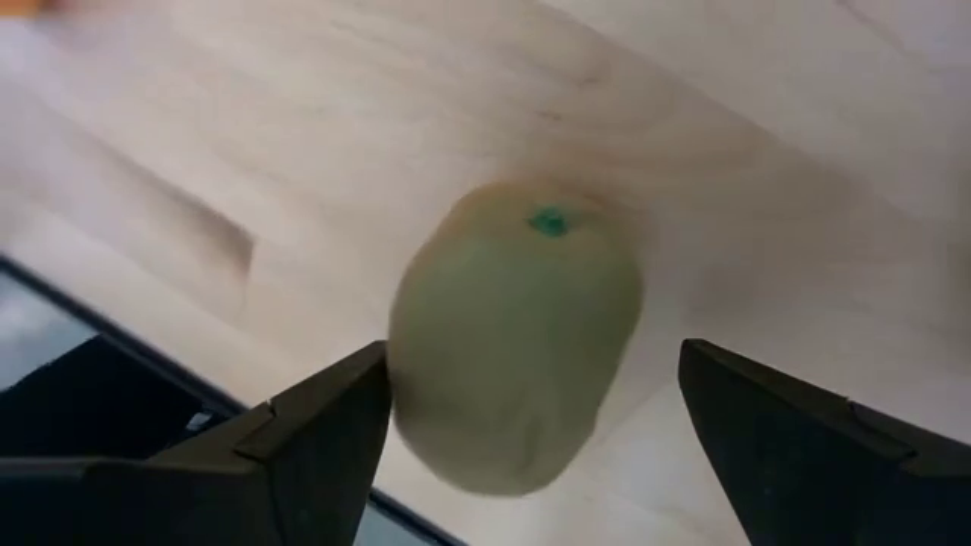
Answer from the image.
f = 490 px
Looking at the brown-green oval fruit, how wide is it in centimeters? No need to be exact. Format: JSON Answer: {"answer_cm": 4}
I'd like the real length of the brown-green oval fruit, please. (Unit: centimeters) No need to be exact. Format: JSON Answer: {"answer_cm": 7}
